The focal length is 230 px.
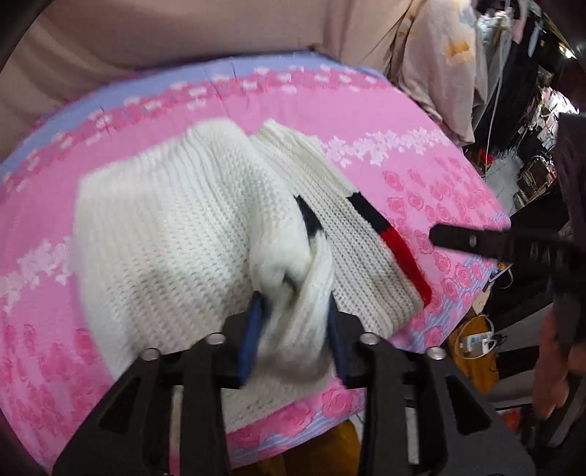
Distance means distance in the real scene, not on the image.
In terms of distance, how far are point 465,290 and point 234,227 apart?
0.34m

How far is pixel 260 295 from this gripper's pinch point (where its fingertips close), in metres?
0.02

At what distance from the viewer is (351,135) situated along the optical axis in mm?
334

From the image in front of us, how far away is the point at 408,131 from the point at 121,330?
55.5 centimetres

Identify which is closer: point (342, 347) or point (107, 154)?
point (342, 347)

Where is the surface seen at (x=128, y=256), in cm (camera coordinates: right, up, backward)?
(-13.1, -1.1, -14.7)

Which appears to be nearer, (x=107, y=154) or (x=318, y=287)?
(x=318, y=287)

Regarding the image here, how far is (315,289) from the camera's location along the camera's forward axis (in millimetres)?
109

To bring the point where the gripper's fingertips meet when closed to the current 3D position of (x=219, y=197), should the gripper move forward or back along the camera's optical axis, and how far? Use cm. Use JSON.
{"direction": "forward", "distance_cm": 4.8}

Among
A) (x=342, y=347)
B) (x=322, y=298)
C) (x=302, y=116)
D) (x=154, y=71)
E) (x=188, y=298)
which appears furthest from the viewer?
(x=154, y=71)

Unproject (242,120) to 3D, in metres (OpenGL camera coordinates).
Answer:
(-0.072, 0.176, -0.288)

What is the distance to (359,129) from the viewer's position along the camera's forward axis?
1.141ft

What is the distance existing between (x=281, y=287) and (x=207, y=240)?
0.08 m

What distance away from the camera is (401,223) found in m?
0.28

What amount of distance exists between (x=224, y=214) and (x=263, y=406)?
14.5 centimetres

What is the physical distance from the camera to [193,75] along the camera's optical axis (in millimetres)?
355

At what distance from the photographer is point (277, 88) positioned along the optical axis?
1.165 ft

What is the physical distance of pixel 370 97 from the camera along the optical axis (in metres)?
0.44

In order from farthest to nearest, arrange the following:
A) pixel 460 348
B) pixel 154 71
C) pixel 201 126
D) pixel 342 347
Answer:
pixel 460 348 > pixel 154 71 > pixel 201 126 > pixel 342 347

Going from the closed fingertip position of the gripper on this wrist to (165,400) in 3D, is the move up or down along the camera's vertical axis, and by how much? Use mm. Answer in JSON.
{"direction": "down", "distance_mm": 18}

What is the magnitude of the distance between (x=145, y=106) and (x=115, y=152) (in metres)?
0.13

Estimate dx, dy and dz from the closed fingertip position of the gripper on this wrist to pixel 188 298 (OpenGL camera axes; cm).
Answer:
(-7.0, -0.4, -0.8)

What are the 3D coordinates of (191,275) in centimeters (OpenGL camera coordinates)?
(-7.0, -2.3, -14.6)

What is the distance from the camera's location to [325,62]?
515mm

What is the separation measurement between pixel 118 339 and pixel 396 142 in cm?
47.8

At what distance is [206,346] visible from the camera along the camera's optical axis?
7.1cm

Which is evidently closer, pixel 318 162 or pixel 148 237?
pixel 148 237
